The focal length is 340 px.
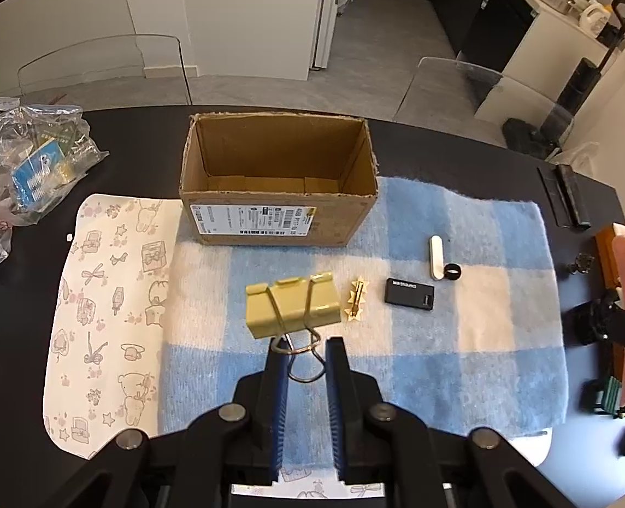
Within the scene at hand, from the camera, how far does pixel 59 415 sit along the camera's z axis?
0.321 m

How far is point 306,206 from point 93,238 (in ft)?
1.087

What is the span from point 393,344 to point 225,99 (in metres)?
1.484

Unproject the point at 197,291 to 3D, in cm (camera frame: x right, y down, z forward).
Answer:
(-13.5, 4.4, 37.8)

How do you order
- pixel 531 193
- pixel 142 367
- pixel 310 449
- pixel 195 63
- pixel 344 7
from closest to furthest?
pixel 310 449 → pixel 142 367 → pixel 531 193 → pixel 195 63 → pixel 344 7

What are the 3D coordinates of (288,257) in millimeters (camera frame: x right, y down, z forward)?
(-29, 4, 413)

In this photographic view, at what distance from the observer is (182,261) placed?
1.272 feet

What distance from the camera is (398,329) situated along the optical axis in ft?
1.305

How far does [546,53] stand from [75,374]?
194.7 cm

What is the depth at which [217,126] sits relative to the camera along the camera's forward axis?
0.342m

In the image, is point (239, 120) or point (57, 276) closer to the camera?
point (239, 120)

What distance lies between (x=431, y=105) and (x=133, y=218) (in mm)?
1386

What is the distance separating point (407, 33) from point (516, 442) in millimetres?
2392

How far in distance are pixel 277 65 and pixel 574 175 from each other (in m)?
1.413

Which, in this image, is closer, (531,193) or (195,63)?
(531,193)

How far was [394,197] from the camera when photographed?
45.8 centimetres

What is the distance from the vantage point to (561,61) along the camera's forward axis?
1078mm

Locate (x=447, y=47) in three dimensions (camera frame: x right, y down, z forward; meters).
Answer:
(0.951, -1.455, 1.898)

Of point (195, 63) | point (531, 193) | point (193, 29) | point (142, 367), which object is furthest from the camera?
point (195, 63)

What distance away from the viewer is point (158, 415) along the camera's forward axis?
12.68 inches

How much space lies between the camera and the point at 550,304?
0.427 m

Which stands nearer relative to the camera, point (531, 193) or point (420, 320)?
point (420, 320)

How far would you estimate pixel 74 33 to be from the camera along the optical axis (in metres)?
1.128
